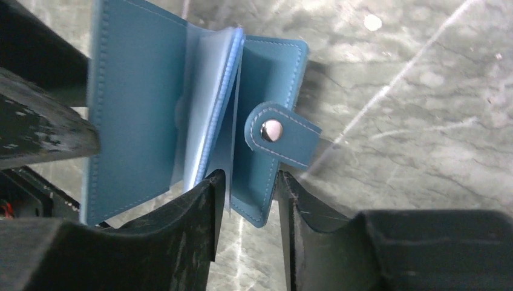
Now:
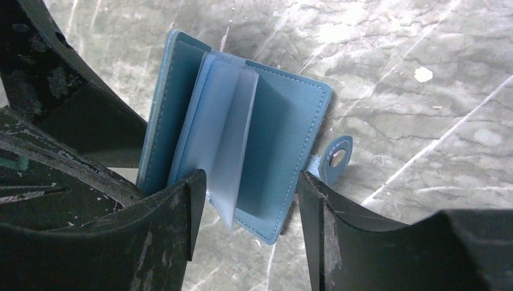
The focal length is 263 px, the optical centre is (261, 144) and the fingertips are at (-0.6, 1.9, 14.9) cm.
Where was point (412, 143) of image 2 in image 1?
[365, 91]
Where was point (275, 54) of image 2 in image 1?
[236, 13]
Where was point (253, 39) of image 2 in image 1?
[214, 0]
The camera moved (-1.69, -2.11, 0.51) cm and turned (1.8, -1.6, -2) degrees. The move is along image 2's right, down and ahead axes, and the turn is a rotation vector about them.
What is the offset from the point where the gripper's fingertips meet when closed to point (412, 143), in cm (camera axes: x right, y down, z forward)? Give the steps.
Match in image 1: (365, 91)
Lens distortion: small
Without the rotation = (365, 91) rotated by (-1.8, 1.6, 2) degrees = (375, 103)
Shift in y = 103 - 143 = -40 px
Pixels from centre = 103 - 144 = -41 px
Depth = (focal length * move down - pixels from centre * move ahead) / shift = (263 * (-2.11) - (-41) * 0.51) / (-40) = (-554.93 - (-20.91)) / (-40) = -534.02 / (-40) = 13.4 cm
Right of the camera = (x - centre x) * depth / focal length = (412 - 261) * 13.4 / 263 = 7.7 cm
Down from the camera = (y - centre y) * depth / focal length = (143 - 144) * 13.4 / 263 = -0.1 cm
From the fingertips = (right, down, depth) - fingertips = (7.7, -0.1, 13.4) - (-0.6, 1.9, 14.9) = (8.3, -2.0, -1.5) cm
Between the fingers? no
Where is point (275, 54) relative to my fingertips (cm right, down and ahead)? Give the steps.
Match in image 1: (236, 13)
Lens distortion: small
Without the rotation = (236, 13) rotated by (-1.8, 1.6, 2) degrees = (248, 23)
Shift in y = 23 - 54 = -31 px
Pixels from centre = 23 - 144 = -121 px
Depth = (focal length * move down - pixels from centre * move ahead) / shift = (263 * (-2.11) - (-121) * 0.51) / (-31) = (-554.93 - (-61.71)) / (-31) = -493.22 / (-31) = 15.9 cm
Right of the camera = (x - centre x) * depth / focal length = (275 - 261) * 15.9 / 263 = 0.8 cm
Down from the camera = (y - centre y) * depth / focal length = (54 - 144) * 15.9 / 263 = -5.4 cm
From the fingertips = (right, down, depth) - fingertips = (0.8, -5.4, 15.9) - (-0.6, 1.9, 14.9) = (1.4, -7.3, 1.0) cm
Between the fingers? no
